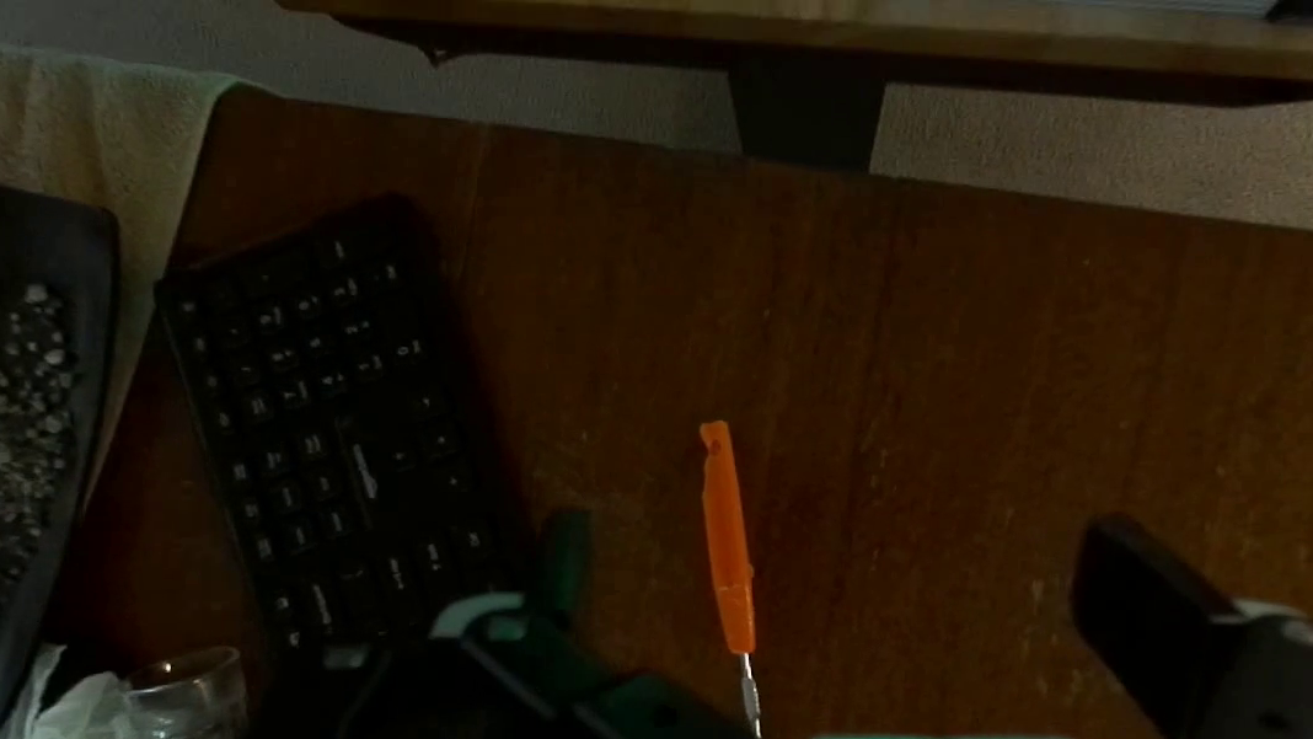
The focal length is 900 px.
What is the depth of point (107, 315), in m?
0.44
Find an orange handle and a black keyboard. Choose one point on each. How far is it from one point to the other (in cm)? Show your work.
Orange handle: pixel (722, 490), depth ≈ 40.4 cm
Black keyboard: pixel (312, 324), depth ≈ 43.0 cm
Offset in the image plane ≈ 20.8 cm
Depth offset = 43.0 − 40.4 = 2.6 cm
Straight-line distance = √(offset in the image plane² + depth offset²) = √(20.8² + 2.6²) = 21.0 cm
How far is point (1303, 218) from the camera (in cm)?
105.7
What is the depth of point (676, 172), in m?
0.42
